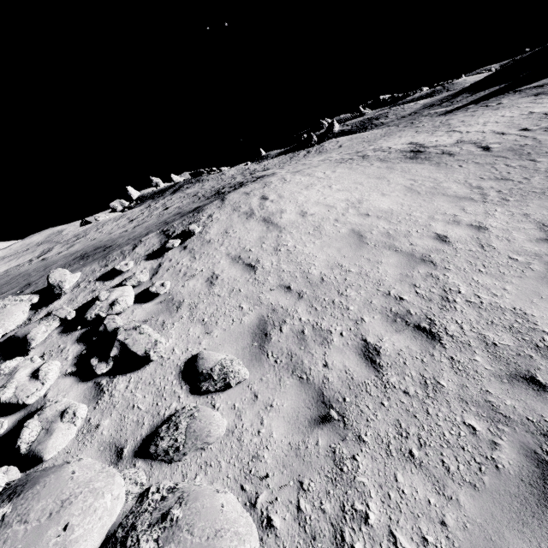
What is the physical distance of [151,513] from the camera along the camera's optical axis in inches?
126

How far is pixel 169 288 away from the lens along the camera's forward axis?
693cm

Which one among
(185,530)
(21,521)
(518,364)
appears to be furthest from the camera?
(518,364)

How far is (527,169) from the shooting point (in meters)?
9.69

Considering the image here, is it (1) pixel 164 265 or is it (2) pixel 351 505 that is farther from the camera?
(1) pixel 164 265

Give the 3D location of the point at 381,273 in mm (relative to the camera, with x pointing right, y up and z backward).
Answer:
(2396, 10, -6109)

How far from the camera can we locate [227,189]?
65.1 ft

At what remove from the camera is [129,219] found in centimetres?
2386

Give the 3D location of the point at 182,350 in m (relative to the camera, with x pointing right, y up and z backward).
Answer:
(-1.77, -1.49, -5.33)

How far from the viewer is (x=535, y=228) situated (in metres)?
6.52

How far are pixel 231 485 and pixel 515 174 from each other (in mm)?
12428

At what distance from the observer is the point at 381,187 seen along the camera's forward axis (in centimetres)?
1076

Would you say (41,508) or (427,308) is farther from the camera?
(427,308)

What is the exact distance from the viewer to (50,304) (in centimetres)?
741

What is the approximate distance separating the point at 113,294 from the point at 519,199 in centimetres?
1139

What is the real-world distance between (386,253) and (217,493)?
580cm

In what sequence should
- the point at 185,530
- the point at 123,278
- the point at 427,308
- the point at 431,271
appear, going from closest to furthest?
the point at 185,530 < the point at 427,308 < the point at 431,271 < the point at 123,278

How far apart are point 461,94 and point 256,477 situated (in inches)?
2084

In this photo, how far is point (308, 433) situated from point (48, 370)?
4.89 m

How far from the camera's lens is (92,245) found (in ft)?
54.5

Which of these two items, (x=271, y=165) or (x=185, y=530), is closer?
(x=185, y=530)

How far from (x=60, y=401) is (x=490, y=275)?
27.1 ft

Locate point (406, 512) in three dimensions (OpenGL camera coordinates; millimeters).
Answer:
(1430, -2577, -2961)
